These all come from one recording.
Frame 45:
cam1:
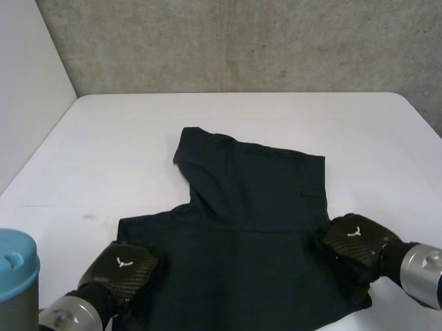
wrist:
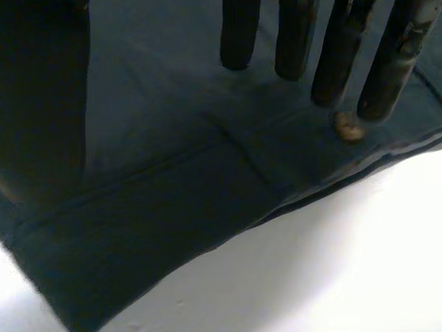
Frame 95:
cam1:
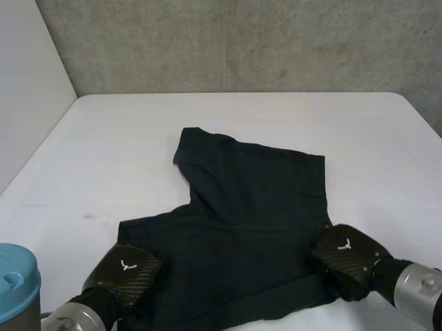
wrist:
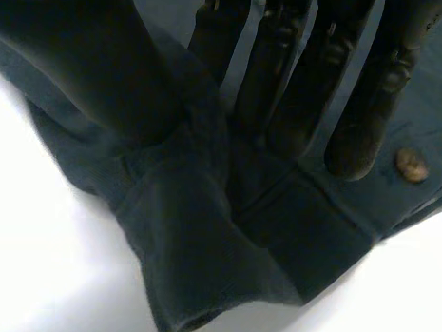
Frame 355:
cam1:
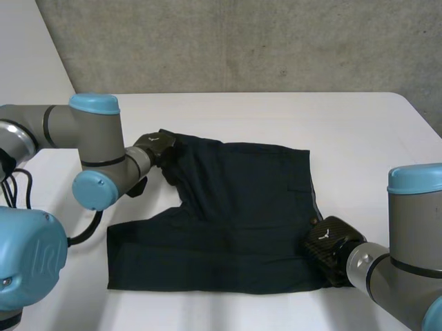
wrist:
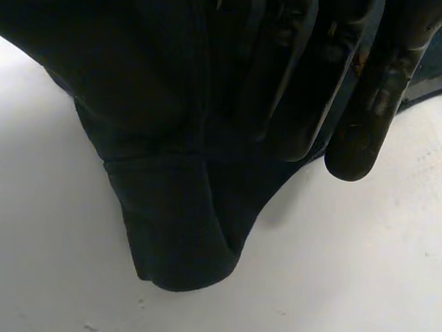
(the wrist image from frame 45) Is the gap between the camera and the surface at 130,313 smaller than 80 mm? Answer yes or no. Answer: no
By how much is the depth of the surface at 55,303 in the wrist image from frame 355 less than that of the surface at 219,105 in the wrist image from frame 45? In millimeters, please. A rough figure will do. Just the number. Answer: 74
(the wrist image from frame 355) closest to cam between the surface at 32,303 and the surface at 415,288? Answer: surface at 32,303
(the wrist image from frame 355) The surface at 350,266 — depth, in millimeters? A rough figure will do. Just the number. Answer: 158
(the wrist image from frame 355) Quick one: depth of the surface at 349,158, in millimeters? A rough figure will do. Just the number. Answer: 112
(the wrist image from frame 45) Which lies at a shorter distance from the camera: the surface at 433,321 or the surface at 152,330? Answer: surface at 152,330
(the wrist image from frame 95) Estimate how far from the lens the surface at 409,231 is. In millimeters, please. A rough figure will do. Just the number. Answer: 169
